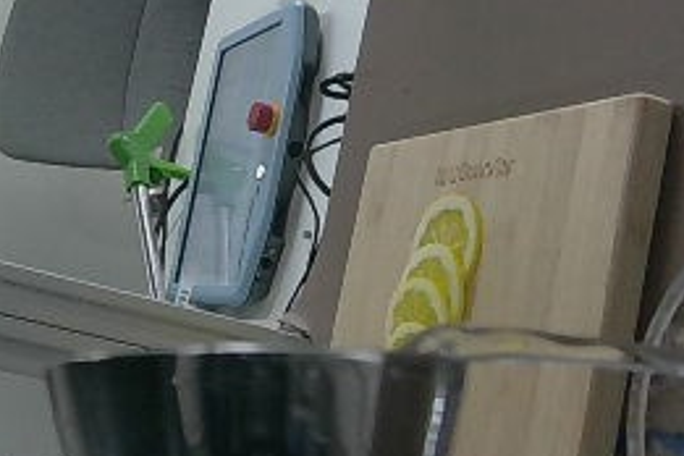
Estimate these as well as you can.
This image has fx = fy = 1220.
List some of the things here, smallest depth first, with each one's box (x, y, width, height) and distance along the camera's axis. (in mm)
yellow lemon slice: [404, 244, 62, 81]; 604 mm
yellow lemon slice: [385, 278, 63, 65]; 605 mm
yellow lemon slice: [414, 194, 68, 86]; 609 mm
green clamp: [107, 102, 84, 89]; 1347 mm

